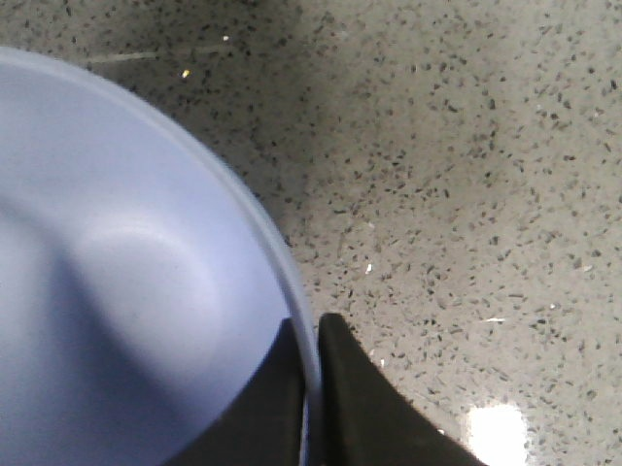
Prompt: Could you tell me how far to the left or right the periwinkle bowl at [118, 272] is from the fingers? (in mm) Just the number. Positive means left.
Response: 60

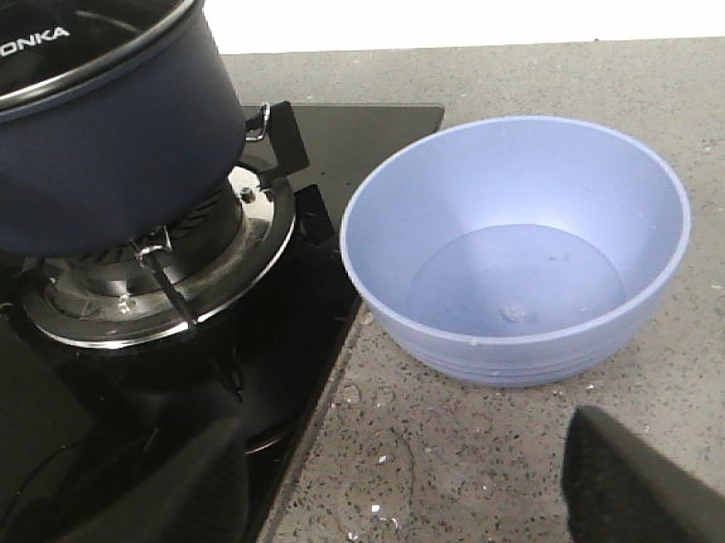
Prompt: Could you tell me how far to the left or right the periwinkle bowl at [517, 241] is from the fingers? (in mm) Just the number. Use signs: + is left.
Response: -62

